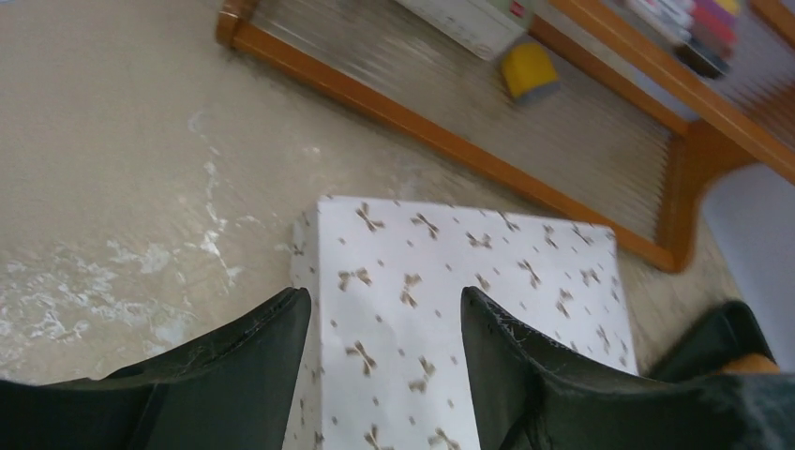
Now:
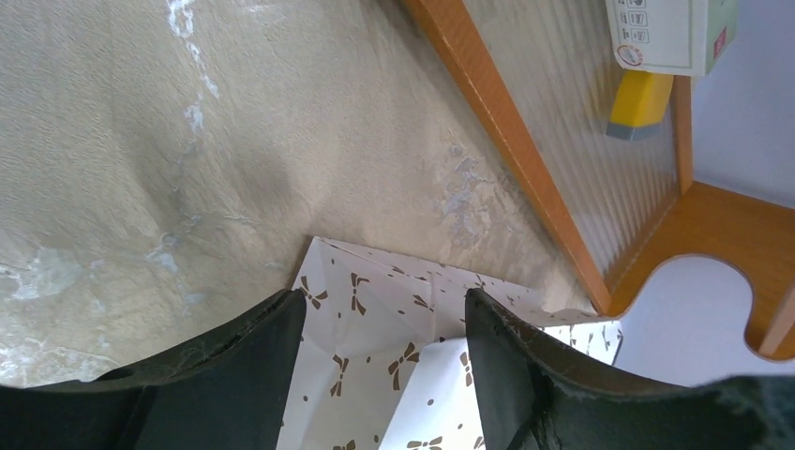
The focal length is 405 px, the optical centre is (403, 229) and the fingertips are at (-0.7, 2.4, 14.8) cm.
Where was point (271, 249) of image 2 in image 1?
[276, 236]
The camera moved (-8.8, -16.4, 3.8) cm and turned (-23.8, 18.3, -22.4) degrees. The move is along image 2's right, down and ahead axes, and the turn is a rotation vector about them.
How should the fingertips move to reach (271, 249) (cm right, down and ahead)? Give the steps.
Same point in image 1: (276, 236)
Lens distortion: small
With the camera's turn undone = (276, 236) rotated by (23.8, -18.3, 22.4) degrees = (134, -53)
Shift in y = -53 - 249 = -302 px
Pixels from centre = -53 - 229 = -282 px
Depth = (focal length * move down - pixels from centre * move ahead) / shift = (405 * (-16.4) - (-282) * 3.8) / (-302) = (-6642 - (-1071.6)) / (-302) = -5570.4 / (-302) = 18.4 cm
Right of the camera = (x - centre x) * depth / focal length = (271 - 403) * 18.4 / 405 = -6.0 cm
Down from the camera = (y - centre y) * depth / focal length = (249 - 229) * 18.4 / 405 = 0.9 cm
Offset = (right, down, depth) - fingertips = (-6.0, 0.9, 18.4) - (-0.7, 2.4, 14.8) = (-5.3, -1.5, 3.6) cm
If I closed now, would that point be between the fingertips? no
